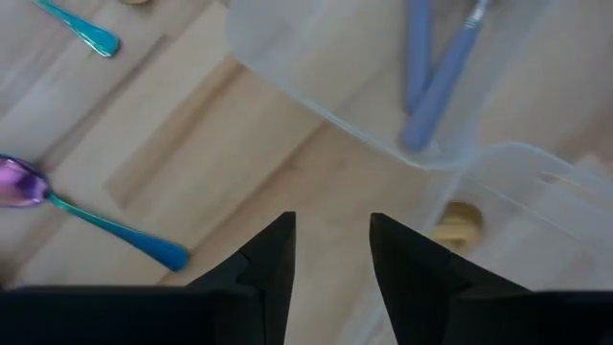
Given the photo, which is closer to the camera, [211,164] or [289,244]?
[289,244]

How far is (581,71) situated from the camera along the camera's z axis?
20.5 cm

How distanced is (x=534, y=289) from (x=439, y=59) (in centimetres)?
16.9

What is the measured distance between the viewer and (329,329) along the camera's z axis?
0.227 meters

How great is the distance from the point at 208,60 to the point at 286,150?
0.314 feet

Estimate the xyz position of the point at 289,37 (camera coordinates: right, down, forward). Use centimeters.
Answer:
(-1.4, -10.4, 23.4)

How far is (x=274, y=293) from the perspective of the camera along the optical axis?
6.8 centimetres

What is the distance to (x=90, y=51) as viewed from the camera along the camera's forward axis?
0.844 feet

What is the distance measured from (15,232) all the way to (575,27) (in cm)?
45.9

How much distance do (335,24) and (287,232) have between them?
19.3 centimetres

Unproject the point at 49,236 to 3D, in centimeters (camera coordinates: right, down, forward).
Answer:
(-22.0, 5.2, 26.0)

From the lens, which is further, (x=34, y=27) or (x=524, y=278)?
(x=34, y=27)

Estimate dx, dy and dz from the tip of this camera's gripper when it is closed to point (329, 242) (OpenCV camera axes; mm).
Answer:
(5, 30, 118)

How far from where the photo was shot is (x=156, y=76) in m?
0.249

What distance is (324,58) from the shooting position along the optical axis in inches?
9.03

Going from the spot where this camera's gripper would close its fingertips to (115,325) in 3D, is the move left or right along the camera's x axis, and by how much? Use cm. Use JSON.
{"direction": "left", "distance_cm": 3.2}

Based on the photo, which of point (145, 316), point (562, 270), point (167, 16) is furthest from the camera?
point (167, 16)

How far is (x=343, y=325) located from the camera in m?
0.225

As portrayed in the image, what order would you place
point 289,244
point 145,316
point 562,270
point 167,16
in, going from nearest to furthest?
1. point 145,316
2. point 289,244
3. point 562,270
4. point 167,16

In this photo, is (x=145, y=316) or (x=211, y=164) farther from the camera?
(x=211, y=164)

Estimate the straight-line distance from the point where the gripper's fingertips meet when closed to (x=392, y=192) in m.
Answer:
0.122

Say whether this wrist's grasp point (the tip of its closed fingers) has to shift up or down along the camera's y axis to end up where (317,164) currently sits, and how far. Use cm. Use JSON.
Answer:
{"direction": "up", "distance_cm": 2.7}

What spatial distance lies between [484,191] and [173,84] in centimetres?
24.5

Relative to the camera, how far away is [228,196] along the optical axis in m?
0.239

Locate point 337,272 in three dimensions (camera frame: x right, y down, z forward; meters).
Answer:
(0.021, 0.071, 0.226)

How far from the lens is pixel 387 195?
222 mm

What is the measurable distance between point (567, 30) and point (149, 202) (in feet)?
1.073
